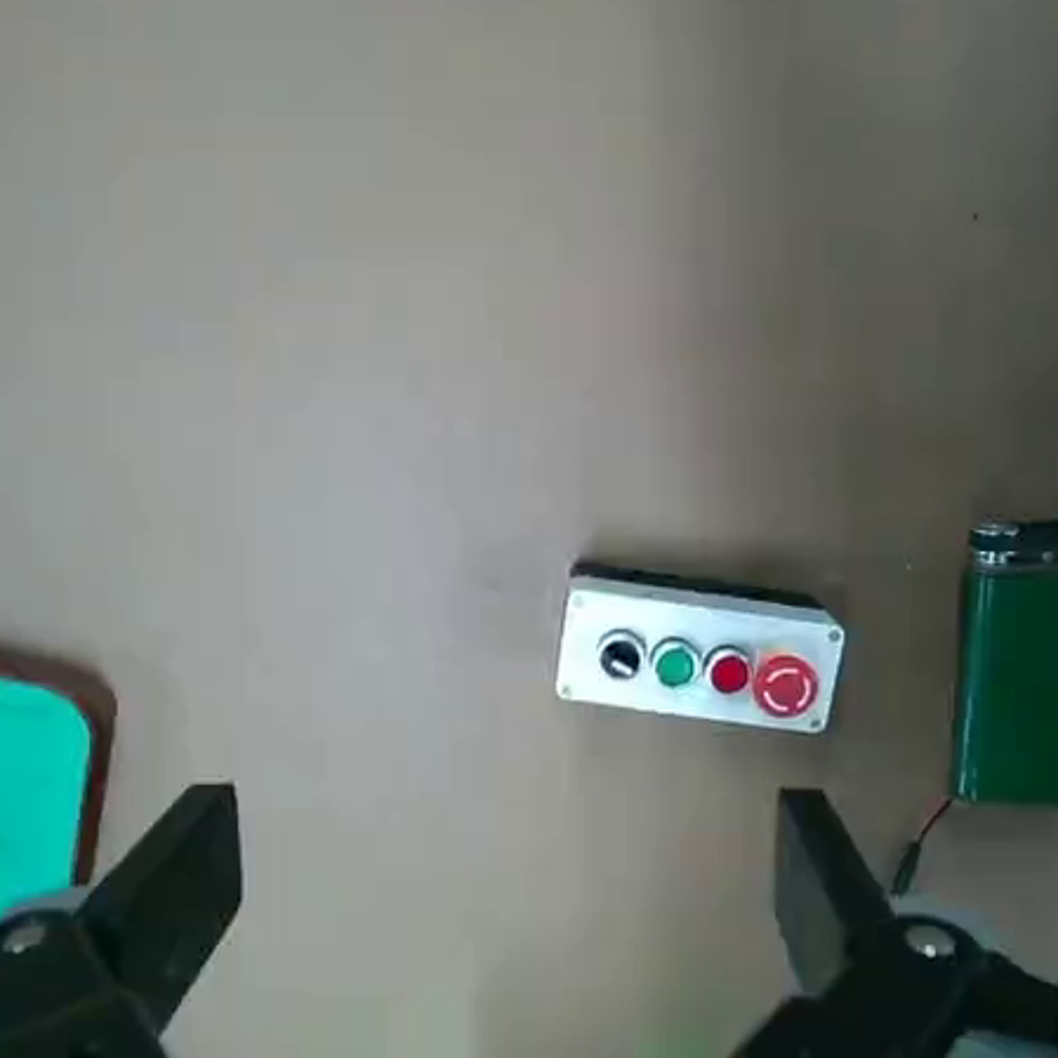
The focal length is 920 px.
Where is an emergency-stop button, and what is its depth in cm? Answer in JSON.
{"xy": [785, 686], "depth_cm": 54.4}
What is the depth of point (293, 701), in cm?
64.1
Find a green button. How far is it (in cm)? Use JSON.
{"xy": [677, 663], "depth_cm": 55.2}
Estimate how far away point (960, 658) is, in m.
0.60
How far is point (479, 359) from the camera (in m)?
0.59
